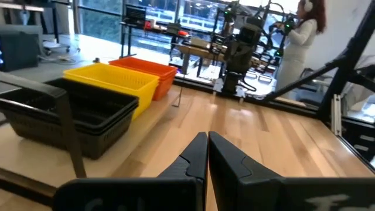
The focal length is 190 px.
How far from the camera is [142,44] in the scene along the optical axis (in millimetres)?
3882

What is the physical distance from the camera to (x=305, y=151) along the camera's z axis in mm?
493

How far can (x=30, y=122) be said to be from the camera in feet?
0.813

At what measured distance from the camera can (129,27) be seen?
3.695m

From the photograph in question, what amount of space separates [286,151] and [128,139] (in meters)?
0.381

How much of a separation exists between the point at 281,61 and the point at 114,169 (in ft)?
7.476

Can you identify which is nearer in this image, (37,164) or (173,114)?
(37,164)

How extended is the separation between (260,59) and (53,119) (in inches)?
20.46

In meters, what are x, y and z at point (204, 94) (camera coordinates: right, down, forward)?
(0.060, -0.050, 0.745)

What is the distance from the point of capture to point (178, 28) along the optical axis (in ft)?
11.516

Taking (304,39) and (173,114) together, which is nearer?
(173,114)

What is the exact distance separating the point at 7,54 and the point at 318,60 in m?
5.079

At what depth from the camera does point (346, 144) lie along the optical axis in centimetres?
56.7

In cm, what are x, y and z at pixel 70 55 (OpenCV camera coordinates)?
(-255.3, -111.8, 404.3)

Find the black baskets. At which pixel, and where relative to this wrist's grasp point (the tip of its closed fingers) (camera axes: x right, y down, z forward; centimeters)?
[77, 114], offset (-21.6, -0.6, 23.5)

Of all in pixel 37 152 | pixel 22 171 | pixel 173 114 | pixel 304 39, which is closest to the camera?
pixel 22 171

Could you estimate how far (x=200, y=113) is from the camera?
0.579m

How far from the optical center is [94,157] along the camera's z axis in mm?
260
